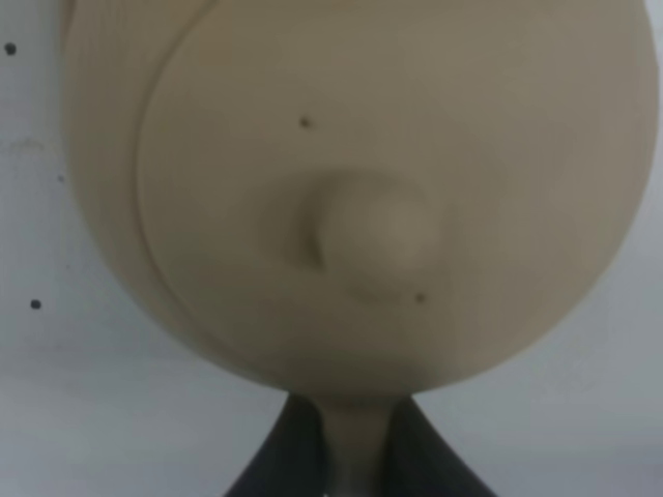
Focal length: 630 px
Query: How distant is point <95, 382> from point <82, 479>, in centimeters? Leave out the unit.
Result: 3.4
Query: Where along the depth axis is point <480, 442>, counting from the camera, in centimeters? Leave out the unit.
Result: 18.3
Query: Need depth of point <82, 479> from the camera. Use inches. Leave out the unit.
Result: 6.7
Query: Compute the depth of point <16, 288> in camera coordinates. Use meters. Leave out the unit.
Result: 0.140
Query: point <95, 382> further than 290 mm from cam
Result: No.
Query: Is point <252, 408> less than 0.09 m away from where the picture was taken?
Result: No.
